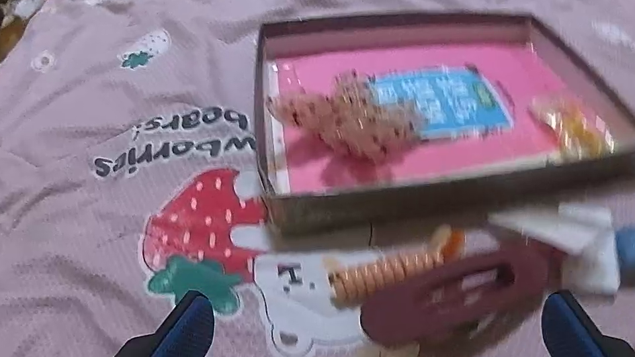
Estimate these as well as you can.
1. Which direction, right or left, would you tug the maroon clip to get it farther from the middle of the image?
right
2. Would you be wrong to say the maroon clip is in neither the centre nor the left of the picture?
no
